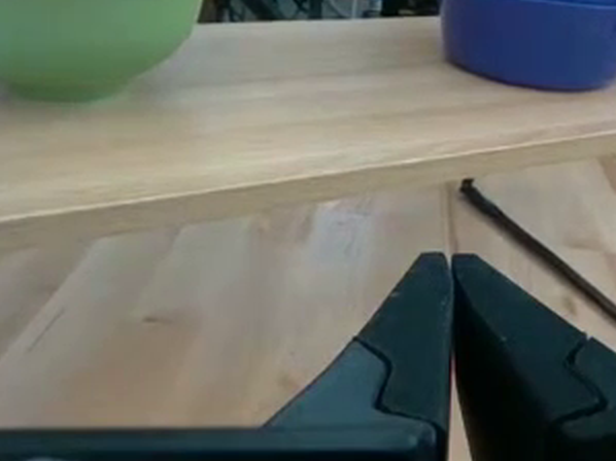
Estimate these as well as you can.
Looking through the camera, the surface at (328, 412) is about 0.062 metres away.
Between the surface at (240, 122) and the surface at (373, 227), the more distant from the lens is the surface at (373, 227).
Along the camera's viewing axis, the surface at (172, 44) is 0.272 metres out.
Out of the surface at (423, 171) and the surface at (180, 260), the one further from the camera is the surface at (180, 260).
The distance of the surface at (172, 44) from the surface at (180, 260) is about 0.192 metres.
